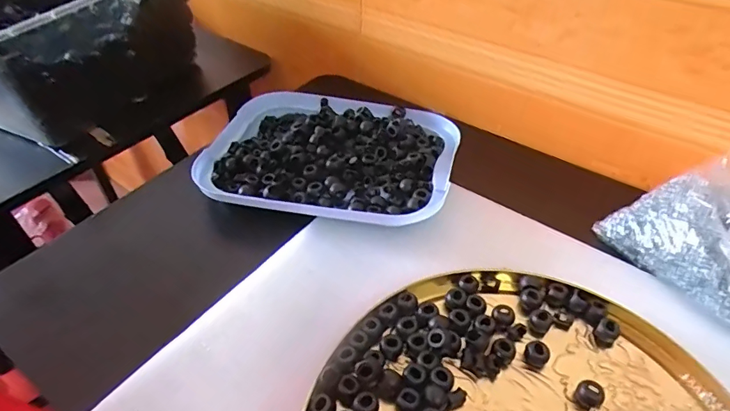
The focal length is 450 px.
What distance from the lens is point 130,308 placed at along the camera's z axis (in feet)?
1.560

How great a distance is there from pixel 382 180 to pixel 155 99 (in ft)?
1.088

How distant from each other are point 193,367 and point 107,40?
12.52 inches

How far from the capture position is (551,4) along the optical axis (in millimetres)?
424

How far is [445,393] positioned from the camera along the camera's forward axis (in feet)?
1.026

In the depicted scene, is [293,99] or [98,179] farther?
[98,179]

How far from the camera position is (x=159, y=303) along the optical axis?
50.5 cm

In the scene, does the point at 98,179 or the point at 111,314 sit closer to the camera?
the point at 111,314

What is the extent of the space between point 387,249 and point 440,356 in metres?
0.126

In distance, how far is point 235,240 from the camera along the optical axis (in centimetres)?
52.6

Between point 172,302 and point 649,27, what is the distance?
0.549 meters

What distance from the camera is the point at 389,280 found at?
412 millimetres

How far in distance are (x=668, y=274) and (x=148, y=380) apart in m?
0.417

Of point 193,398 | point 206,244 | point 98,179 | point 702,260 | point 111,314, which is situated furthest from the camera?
point 98,179

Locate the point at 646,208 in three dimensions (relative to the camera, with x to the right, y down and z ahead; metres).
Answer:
(0.252, 0.003, 0.405)

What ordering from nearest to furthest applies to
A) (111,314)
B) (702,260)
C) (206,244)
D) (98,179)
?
(702,260) → (111,314) → (206,244) → (98,179)

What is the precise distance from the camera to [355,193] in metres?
0.440

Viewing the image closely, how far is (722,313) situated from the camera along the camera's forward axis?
0.353 metres

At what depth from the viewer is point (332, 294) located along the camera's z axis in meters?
0.386

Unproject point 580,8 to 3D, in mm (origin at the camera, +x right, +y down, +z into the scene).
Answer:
(194, -178, 410)

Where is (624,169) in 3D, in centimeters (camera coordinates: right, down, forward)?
(27.6, -3.8, 48.1)

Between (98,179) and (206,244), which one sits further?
(98,179)

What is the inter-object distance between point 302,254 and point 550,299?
0.213 meters
